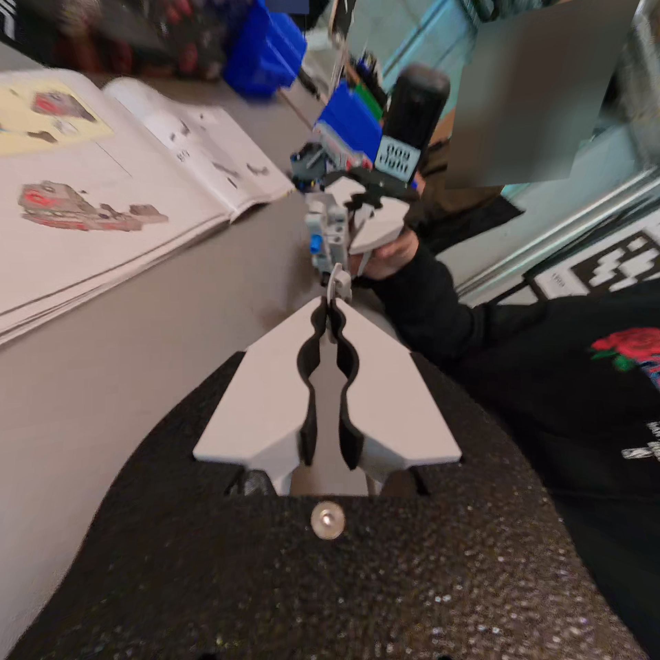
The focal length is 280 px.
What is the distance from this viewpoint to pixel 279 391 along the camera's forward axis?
0.266 ft

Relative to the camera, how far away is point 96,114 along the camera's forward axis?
18.5 centimetres

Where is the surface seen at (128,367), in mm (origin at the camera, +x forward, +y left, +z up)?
(138, 100, -19)

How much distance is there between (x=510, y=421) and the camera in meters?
0.296

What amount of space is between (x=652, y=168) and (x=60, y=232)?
4.681 metres

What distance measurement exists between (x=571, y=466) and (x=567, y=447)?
17 mm

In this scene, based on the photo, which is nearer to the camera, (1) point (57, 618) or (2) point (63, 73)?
(1) point (57, 618)

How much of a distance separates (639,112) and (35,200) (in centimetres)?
443.6

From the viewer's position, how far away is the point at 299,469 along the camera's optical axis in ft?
0.581

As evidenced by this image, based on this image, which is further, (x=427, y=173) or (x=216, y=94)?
(x=427, y=173)

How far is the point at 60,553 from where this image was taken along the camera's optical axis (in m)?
0.095

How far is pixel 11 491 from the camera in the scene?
3.71 inches

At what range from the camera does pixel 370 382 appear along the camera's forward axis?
8.5 cm

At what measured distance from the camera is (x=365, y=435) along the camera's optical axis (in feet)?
0.226

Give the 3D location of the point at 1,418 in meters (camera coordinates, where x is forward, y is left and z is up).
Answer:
(0.101, 0.120, -0.032)

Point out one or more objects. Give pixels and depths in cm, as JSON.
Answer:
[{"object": "bench", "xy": [150, 321], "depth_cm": 15.7}]

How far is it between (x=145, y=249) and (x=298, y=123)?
562mm

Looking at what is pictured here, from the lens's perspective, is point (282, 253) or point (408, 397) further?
point (282, 253)
